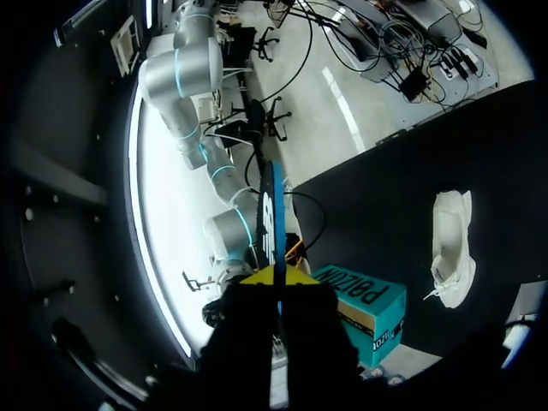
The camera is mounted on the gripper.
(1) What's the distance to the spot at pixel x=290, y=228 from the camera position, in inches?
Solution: roughly 123.5 inches
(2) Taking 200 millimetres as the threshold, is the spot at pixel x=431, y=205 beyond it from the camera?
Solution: yes
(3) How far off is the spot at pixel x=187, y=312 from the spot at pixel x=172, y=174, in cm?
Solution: roughly 260.9 centimetres
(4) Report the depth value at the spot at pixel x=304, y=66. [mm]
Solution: roughly 1628 millimetres
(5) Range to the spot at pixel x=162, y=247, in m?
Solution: roughly 2.650 metres
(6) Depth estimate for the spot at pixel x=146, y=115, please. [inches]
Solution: roughly 107.4 inches
